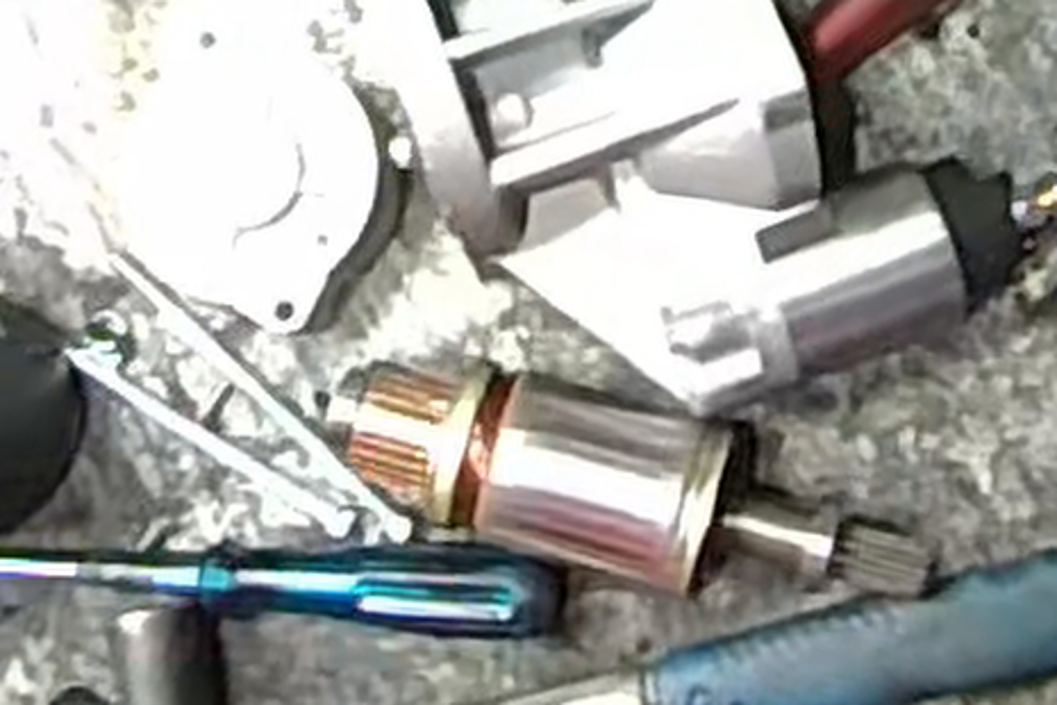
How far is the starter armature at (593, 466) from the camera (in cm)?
53.4
